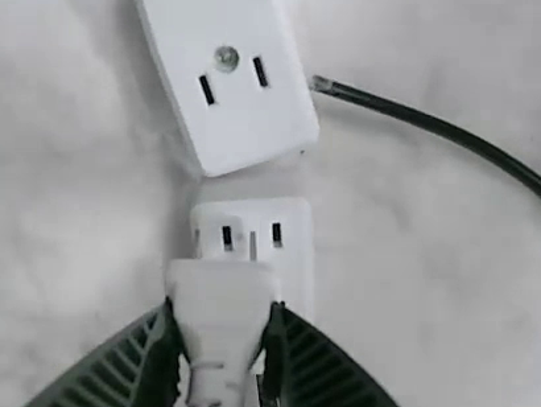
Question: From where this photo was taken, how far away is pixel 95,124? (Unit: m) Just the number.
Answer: 0.149

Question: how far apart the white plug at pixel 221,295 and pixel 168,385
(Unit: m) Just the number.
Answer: 0.021

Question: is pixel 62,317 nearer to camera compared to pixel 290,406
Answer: no

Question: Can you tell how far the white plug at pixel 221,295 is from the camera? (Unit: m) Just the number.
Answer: 0.123

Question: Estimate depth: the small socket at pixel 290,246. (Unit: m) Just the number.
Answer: 0.153

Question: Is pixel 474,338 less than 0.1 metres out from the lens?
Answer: no

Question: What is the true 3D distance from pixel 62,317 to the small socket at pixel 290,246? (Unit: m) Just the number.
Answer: 0.075

